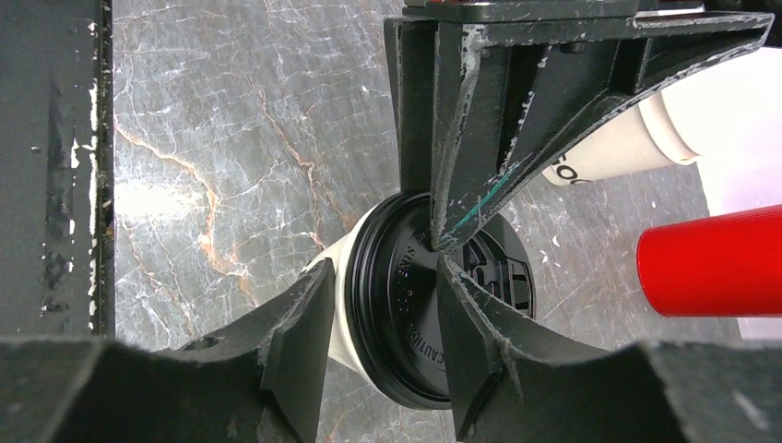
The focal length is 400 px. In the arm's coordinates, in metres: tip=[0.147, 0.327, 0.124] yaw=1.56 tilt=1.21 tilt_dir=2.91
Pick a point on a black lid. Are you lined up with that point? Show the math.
Black lid: pixel (392, 274)
Spot straight below the gripper: (384, 267)
Gap right in the picture ~ -0.001 m
Gap up in the picture ~ -0.003 m
Picture right, in the arm's axes = (cos(yaw), sin(yaw)) = (cos(1.56), sin(1.56)) = (0.011, 1.000)
Picture up, in the arm's axes = (-sin(yaw), cos(yaw)) = (-1.000, 0.011)
Move = gap right * picture right + gap up * picture up = -0.001 * (0.011, 1.000) + (-0.003) * (-1.000, 0.011) = (0.003, -0.001) m
Target = tip + move = (0.147, 0.327) + (0.003, -0.001) = (0.150, 0.326) m
Length of the move = sqrt(0.003**2 + (-0.001)**2) = 0.003 m
Lined up (within 0.02 m)? 0.003 < 0.02, so yes
